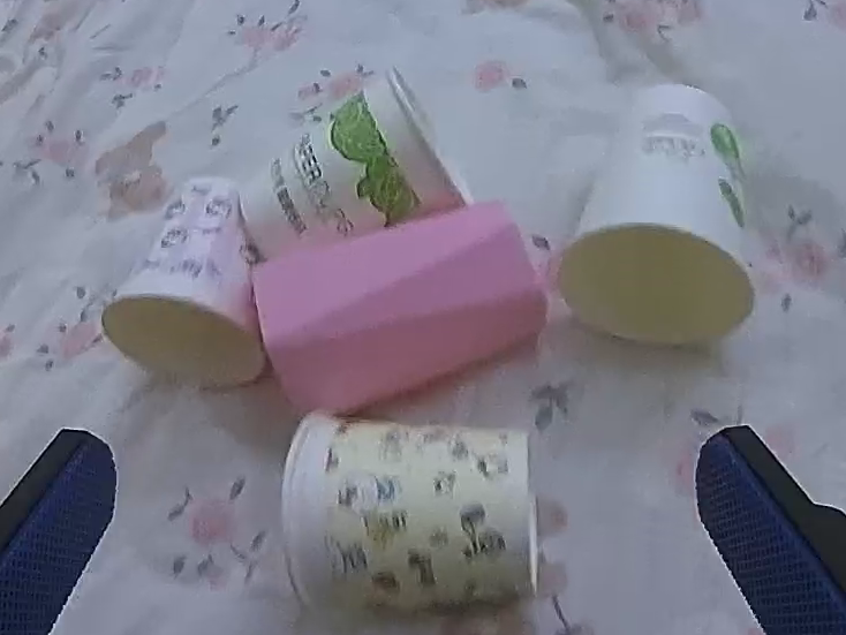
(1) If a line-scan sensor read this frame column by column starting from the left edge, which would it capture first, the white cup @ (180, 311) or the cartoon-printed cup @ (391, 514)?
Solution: The white cup
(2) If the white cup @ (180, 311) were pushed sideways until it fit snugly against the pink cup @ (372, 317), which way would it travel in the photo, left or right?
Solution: Right
